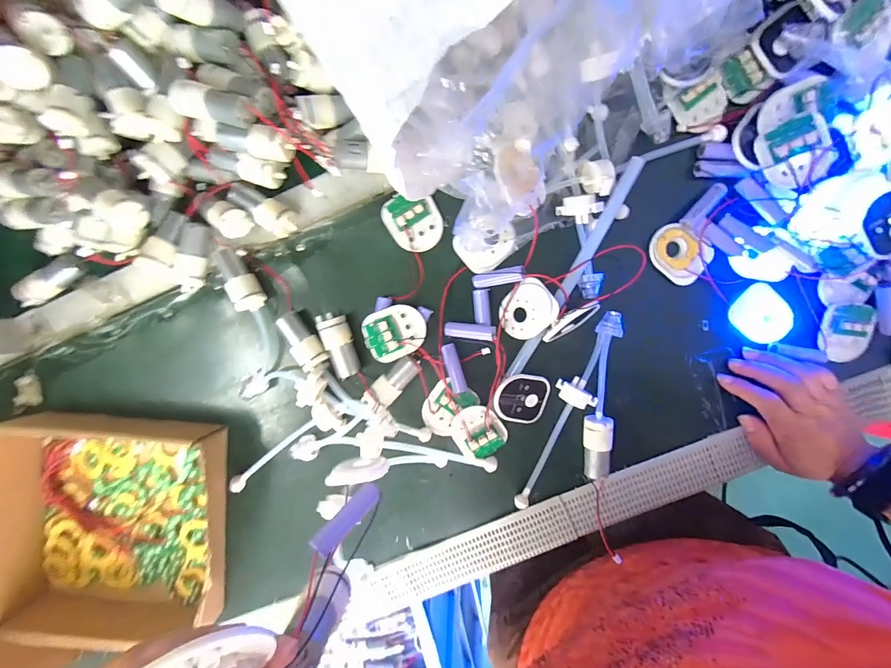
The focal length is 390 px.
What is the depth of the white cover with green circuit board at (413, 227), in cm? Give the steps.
Endpoints: (383, 223), (444, 223)
Real span ≈ 6.0 cm
Apparent span = 444 - 383 = 61 px
Distance from the camera = focal length × real span / apparent span = 390 × 6.0 / 61 = 38.4 cm
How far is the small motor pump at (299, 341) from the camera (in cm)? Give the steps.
Endpoints: (287, 312), (316, 368)
Real span ≈ 6.3 cm
Apparent span = √((316 - 287)² + (368 - 312)²) = 63 px
Distance from the camera = focal length × real span / apparent span = 390 × 6.3 / 63 = 39.0 cm
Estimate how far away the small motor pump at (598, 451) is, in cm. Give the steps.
Endpoints: (599, 414), (595, 480)
Real span ≈ 6.7 cm
Apparent span = √((599 - 595)² + (480 - 414)²) = 66 px
Distance from the camera = focal length × real span / apparent span = 390 × 6.7 / 66 = 39.6 cm
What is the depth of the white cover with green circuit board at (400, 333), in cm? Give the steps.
Endpoints: (361, 332), (427, 332)
Real span ≈ 6.4 cm
Apparent span = 427 - 361 = 66 px
Distance from the camera = focal length × real span / apparent span = 390 × 6.4 / 66 = 37.8 cm
